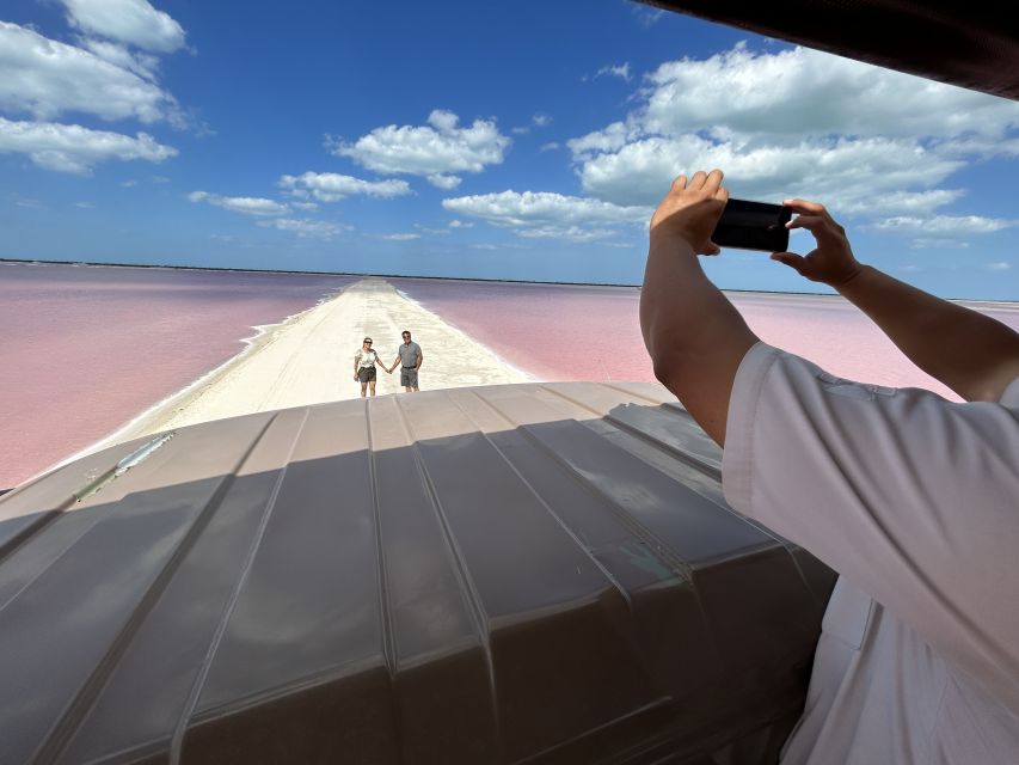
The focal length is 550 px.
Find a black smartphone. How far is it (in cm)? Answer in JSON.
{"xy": [753, 226], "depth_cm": 90.7}
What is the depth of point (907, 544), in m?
0.49
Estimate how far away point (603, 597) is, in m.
0.79
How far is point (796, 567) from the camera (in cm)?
91.1
